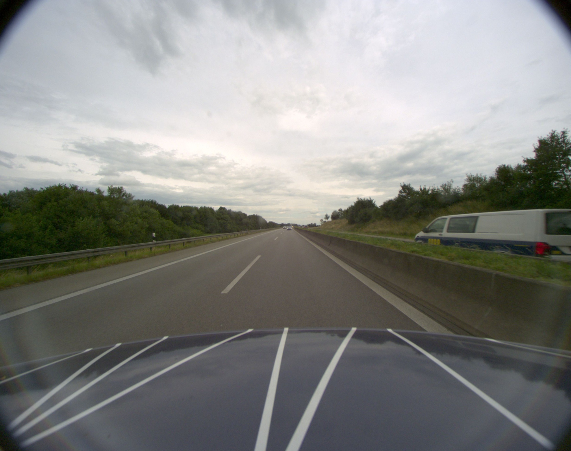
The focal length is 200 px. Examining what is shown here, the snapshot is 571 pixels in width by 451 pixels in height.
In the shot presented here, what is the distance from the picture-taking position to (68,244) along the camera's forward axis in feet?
74.3

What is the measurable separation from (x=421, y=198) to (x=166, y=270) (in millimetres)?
37658

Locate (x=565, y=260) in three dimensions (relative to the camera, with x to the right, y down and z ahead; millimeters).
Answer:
(6020, 712, 4325)

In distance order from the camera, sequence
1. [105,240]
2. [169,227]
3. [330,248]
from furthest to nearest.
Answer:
[169,227] > [105,240] > [330,248]

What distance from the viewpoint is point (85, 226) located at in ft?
77.1

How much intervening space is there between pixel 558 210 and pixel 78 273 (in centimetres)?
3150

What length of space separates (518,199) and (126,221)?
5300cm

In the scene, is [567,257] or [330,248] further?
[330,248]

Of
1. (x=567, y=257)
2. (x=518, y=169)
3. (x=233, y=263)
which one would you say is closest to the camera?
(x=567, y=257)

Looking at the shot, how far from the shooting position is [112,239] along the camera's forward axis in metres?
29.8

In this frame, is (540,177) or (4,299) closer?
(4,299)

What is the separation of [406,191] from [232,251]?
132ft

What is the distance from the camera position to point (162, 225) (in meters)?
46.8

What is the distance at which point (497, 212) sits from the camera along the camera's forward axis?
73.9ft

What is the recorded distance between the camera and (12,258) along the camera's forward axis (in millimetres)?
16916

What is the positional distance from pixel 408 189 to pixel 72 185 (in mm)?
66264

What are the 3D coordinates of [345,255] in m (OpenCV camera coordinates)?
(2.63, 1.23, 8.94)

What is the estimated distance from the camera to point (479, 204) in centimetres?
2600

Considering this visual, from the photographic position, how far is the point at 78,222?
89.8 ft

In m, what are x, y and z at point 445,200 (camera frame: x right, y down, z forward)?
(27.13, -4.57, 34.16)

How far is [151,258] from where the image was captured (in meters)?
11.5

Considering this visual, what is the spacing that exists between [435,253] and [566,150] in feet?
75.4

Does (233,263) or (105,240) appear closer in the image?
(233,263)
